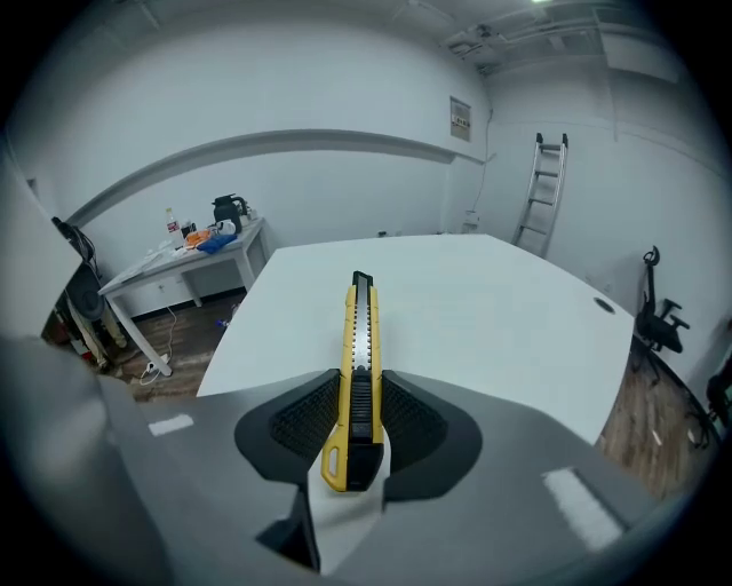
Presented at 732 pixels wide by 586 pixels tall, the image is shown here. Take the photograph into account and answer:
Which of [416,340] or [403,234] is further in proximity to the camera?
[403,234]

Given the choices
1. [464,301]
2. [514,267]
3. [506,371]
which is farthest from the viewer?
[514,267]

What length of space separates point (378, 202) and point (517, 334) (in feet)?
6.18

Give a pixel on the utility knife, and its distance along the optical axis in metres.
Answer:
(356,355), 0.114 metres

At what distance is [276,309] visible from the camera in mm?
232

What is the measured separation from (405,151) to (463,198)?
1.10 meters

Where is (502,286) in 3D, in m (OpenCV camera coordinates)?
(0.254, -0.006, 0.277)

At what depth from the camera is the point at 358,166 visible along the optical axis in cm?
151.3

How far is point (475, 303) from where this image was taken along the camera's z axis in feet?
0.77

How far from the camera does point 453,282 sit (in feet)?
0.96

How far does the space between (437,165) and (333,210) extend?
1405mm

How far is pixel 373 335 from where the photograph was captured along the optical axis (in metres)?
0.12

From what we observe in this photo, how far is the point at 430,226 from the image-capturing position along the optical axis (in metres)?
2.15

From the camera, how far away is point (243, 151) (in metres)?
1.08

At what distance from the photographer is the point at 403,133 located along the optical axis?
1406 mm

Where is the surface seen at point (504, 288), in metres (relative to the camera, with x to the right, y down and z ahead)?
(0.254, -0.001, 0.271)

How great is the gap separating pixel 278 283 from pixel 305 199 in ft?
5.05

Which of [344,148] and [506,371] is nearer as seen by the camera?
[506,371]
